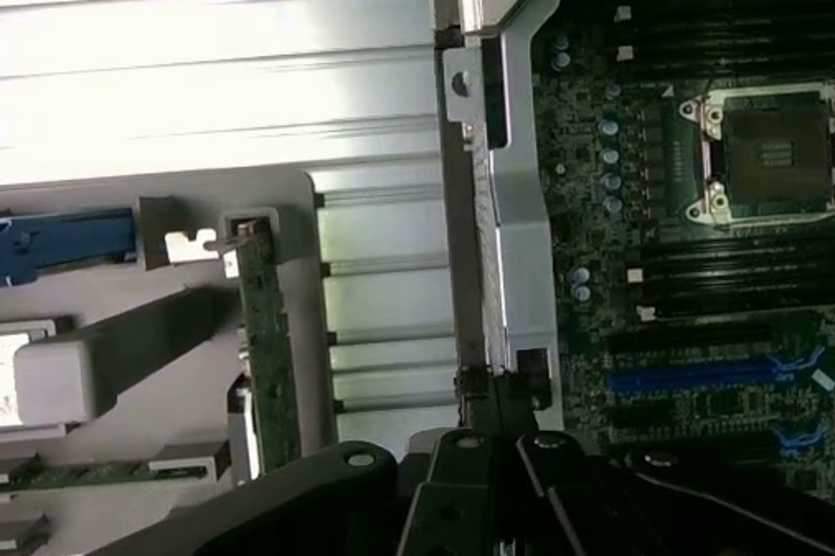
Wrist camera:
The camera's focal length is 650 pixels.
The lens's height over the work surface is 37 centimeters.
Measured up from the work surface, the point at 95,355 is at 14 centimeters.
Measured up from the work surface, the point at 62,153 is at 0 centimeters.
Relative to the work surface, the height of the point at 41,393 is 14 centimeters.
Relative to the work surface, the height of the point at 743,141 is 2 centimeters.
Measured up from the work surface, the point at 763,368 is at 2 centimeters.
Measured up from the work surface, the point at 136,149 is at 0 centimeters.
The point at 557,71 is 2 centimeters above the work surface.
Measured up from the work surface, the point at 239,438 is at 8 centimeters.
